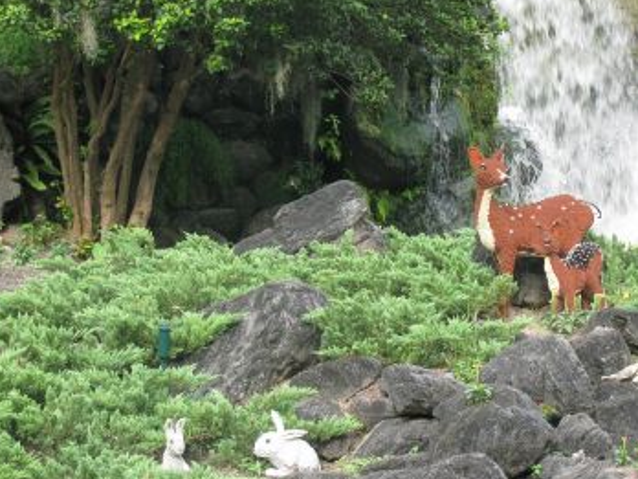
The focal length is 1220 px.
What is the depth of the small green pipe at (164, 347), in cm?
939.1
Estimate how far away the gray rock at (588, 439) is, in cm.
803.1
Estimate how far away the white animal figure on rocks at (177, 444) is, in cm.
778.5
